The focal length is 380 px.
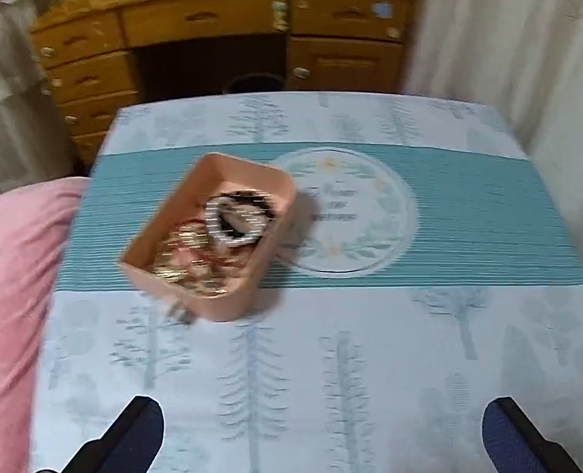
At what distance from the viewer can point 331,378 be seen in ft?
1.06

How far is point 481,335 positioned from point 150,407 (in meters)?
0.35

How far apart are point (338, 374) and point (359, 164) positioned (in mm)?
278

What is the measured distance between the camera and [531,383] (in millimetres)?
310

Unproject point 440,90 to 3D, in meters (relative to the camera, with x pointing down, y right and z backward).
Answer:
(-0.349, 0.333, -0.789)

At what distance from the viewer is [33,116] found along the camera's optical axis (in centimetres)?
110.2

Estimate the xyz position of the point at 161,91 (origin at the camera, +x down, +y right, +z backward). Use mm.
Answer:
(-512, -449, -1204)

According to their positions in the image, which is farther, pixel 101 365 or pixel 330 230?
pixel 330 230

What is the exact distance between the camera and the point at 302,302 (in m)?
0.37

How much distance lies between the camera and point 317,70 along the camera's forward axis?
1.09 meters

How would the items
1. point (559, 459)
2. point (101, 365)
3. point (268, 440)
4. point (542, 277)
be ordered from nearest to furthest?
point (559, 459) < point (268, 440) < point (101, 365) < point (542, 277)

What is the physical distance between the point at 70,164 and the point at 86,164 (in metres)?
0.07

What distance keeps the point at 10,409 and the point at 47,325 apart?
0.738ft

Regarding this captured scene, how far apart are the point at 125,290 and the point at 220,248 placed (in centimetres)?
11.7

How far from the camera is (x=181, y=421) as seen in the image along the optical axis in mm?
299

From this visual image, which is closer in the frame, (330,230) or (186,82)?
(330,230)

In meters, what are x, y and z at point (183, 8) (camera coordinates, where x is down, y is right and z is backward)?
(-0.661, -0.313, -0.920)

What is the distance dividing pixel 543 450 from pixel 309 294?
0.31 m

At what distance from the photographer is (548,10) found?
0.42m

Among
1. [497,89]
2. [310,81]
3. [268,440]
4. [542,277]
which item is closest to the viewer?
[268,440]

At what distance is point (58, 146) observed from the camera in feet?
4.14

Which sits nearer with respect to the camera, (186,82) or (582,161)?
(582,161)

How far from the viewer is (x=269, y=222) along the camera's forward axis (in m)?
0.43
